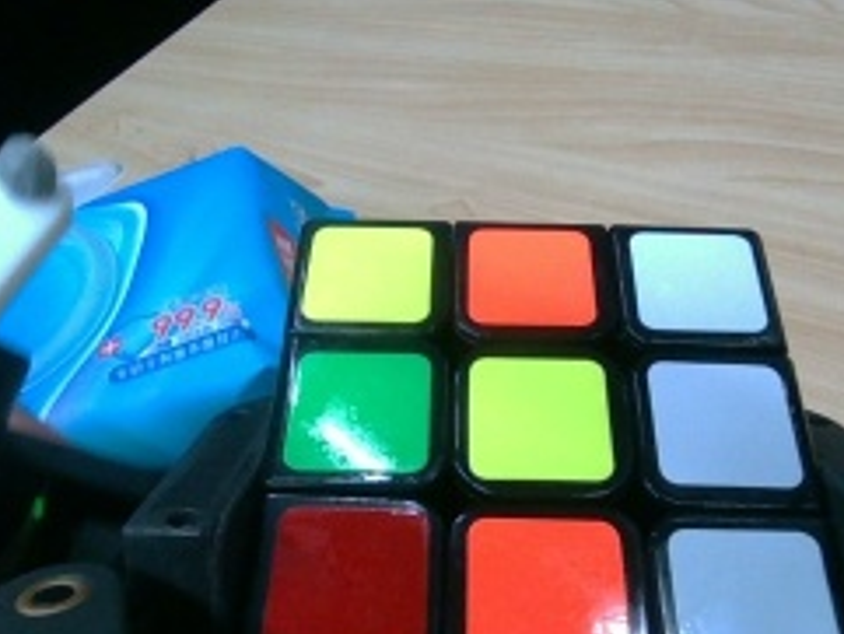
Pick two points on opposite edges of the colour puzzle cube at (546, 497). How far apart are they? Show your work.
Physical size ≈ 5.5 cm
Edge pixels: (264, 497), (817, 497)
Size in the image = 817 − 264 = 553 px
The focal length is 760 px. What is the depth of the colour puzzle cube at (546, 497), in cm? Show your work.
Distance = focal length × physical size ÷ size in the image = 760 × 5.5 ÷ 553 = 7.6 cm
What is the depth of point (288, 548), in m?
0.074
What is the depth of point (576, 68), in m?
0.351
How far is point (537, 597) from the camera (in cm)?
7.0
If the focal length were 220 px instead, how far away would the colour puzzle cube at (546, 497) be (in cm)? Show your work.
Distance = focal length × physical size ÷ size in the image = 220 × 5.5 ÷ 553 = 2.2 cm
